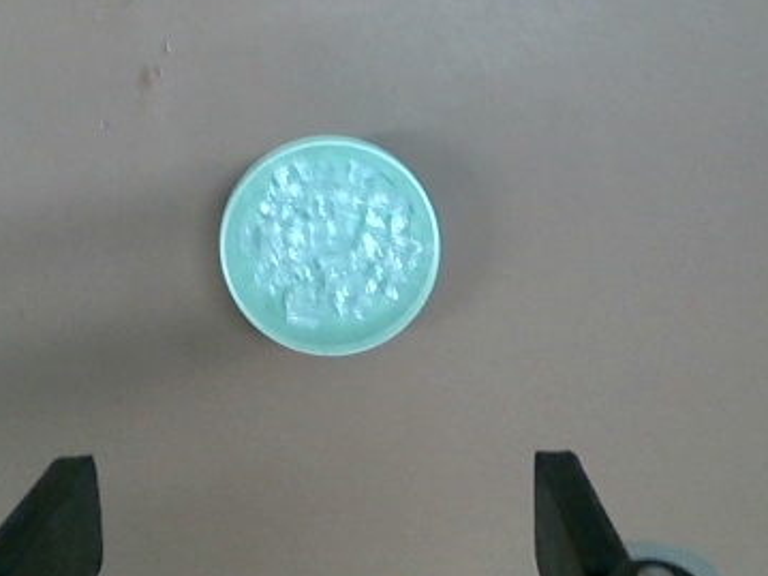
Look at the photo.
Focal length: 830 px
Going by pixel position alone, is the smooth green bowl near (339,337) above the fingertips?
yes
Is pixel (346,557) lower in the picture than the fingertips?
yes
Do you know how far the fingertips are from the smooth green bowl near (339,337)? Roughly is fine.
37 centimeters
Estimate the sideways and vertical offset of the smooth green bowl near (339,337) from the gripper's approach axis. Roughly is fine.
1 centimeter left and 9 centimeters down
